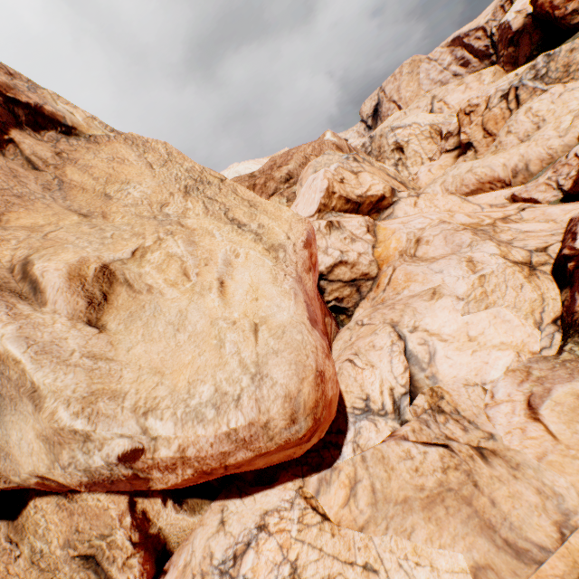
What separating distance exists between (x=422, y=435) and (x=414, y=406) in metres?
1.23

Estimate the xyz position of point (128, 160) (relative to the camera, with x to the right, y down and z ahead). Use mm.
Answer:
(-6236, -5006, 11242)

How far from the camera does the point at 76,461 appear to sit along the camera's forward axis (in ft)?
13.1

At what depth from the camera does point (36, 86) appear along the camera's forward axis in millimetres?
12945

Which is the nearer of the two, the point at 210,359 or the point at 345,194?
the point at 210,359

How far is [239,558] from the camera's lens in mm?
6016

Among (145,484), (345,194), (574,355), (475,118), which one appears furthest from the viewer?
(475,118)

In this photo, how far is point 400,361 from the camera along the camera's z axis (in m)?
9.24

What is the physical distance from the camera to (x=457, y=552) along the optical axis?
6.37 meters

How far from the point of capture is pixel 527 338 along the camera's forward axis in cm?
867

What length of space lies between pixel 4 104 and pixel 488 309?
1832 centimetres

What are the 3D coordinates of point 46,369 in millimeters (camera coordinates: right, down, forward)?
(-3579, 1180, 4266)

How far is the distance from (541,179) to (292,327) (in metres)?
14.9

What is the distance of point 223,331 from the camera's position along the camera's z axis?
17.6 feet

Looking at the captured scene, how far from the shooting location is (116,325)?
5527 mm

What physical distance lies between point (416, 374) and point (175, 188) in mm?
10501

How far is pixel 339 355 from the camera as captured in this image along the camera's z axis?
1050 cm

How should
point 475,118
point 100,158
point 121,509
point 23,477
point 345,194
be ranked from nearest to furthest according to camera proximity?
point 23,477 < point 121,509 < point 100,158 < point 345,194 < point 475,118

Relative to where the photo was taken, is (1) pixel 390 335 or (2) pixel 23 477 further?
(1) pixel 390 335

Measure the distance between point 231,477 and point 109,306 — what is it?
563cm

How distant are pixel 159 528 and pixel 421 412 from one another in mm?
7855

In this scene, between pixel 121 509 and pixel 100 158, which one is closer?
pixel 121 509

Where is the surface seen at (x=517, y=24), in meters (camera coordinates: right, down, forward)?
(46.67, -54.27, 59.38)
